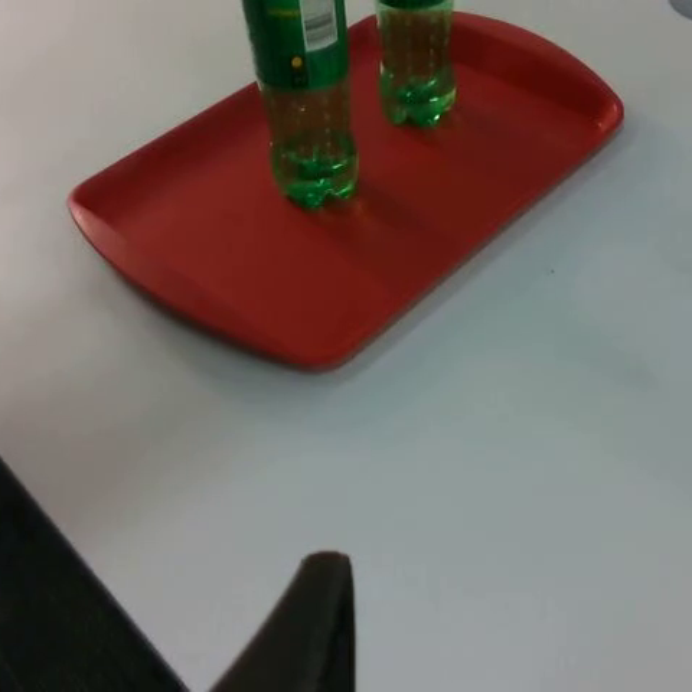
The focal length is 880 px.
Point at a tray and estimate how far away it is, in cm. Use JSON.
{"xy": [189, 216], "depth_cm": 62.1}
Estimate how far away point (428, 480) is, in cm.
46.7
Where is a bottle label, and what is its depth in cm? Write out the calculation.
Location: (299, 36)
Edges: (251, 44), (346, 44)
Size in pixels = 346 - 251 = 95 px
True size: about 5.8 cm
Distance from the camera = focal length * true size / size in pixels = 880 * 5.8 / 95 = 53.7 cm
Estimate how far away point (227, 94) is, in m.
0.724
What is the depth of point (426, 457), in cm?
47.7
